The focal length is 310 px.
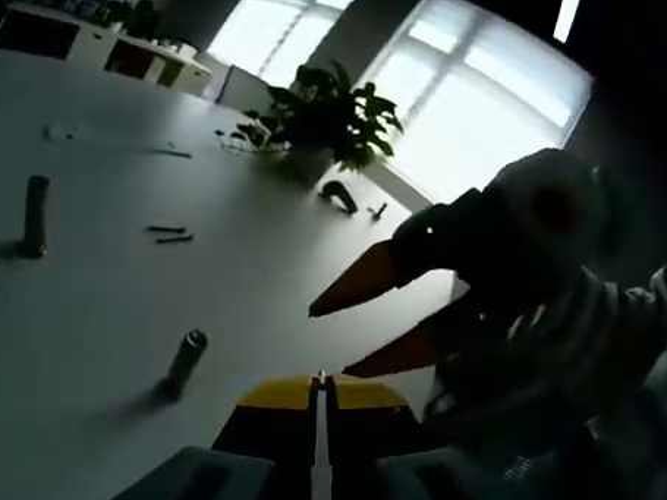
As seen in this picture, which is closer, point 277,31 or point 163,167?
point 163,167

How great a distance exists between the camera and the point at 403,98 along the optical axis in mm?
2416

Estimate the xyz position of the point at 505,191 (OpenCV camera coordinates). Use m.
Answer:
(0.099, -0.033, 0.157)

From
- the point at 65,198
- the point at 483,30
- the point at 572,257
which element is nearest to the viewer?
the point at 572,257

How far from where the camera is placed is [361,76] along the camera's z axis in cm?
248.0

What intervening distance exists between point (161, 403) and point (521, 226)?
0.248 m

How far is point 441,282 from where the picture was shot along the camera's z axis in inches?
36.61

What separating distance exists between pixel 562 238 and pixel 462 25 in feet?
9.878

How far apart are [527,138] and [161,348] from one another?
2.661 meters

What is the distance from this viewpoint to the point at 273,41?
9.777 ft

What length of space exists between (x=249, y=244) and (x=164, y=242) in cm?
13.3

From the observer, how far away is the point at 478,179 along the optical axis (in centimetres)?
223.2

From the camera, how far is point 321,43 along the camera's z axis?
2.606m

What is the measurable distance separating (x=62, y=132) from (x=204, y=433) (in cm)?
45.5

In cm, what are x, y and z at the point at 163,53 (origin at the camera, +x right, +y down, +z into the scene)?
(-172.8, -201.9, 235.8)

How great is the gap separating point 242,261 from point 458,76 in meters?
2.631

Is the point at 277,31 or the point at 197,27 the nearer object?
the point at 277,31

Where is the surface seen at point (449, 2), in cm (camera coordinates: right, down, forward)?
(115.1, -233.4, 209.7)

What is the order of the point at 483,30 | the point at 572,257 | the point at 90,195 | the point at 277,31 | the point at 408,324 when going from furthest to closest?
the point at 277,31 > the point at 483,30 > the point at 408,324 > the point at 90,195 > the point at 572,257

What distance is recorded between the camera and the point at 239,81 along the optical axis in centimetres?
147.3

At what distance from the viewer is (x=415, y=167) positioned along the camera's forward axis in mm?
2439

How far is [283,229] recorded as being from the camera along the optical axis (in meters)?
0.525

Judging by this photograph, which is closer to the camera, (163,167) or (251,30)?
(163,167)
